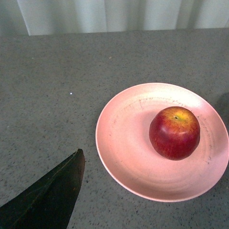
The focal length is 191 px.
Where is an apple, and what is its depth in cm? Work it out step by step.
Pixel: (175, 132)
Endpoints: (156, 114), (193, 151)
Span in the image = sqrt((193 - 156)^2 + (151 - 114)^2) = 52 px
True span ≈ 7.7 cm
Distance from the camera = focal length * true span / span in the image = 191 * 7.7 / 52 = 28.3 cm
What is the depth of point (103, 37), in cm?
53.3
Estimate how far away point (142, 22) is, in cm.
56.4
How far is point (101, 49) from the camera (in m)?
0.497
